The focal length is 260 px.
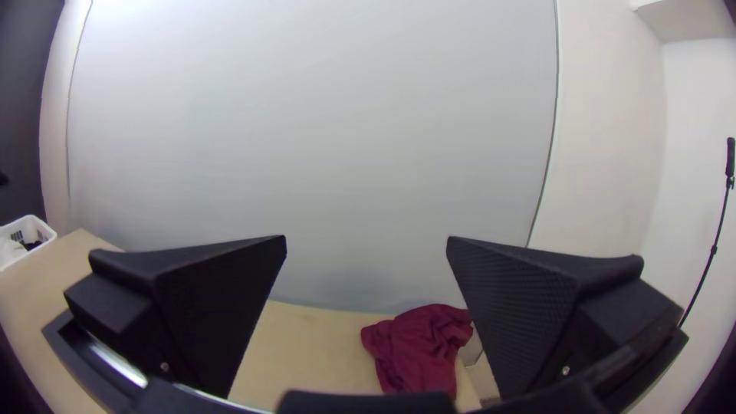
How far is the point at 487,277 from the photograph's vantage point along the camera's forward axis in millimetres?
74

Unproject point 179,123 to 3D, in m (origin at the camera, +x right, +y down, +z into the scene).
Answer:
(-0.523, -0.145, 0.579)

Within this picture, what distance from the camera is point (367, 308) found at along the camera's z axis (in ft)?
2.278

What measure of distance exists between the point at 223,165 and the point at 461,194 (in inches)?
24.42

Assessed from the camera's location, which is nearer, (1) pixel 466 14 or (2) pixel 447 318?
(2) pixel 447 318

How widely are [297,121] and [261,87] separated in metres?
0.129

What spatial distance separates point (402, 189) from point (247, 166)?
39.3 centimetres

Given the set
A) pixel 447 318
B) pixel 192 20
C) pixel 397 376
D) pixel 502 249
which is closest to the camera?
pixel 502 249

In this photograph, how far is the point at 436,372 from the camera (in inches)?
13.08

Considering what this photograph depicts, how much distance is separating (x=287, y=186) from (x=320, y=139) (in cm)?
14.3

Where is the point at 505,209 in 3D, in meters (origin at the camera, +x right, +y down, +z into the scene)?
(0.387, 0.096, 0.670)

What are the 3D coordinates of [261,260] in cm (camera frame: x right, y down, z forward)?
(-3.8, 3.0, 8.4)

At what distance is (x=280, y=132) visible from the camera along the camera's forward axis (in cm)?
60.2

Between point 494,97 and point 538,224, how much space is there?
1.337 ft

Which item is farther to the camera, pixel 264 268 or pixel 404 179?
pixel 404 179

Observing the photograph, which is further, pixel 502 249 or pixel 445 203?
pixel 445 203

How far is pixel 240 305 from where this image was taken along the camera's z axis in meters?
0.068

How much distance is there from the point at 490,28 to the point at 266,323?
2.914 feet

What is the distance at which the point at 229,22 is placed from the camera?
53.9 cm

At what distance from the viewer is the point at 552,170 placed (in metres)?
0.644

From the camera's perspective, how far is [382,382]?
0.342 metres

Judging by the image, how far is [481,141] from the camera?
63.1cm

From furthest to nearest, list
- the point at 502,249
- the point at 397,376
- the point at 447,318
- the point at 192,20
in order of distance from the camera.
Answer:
the point at 192,20
the point at 447,318
the point at 397,376
the point at 502,249
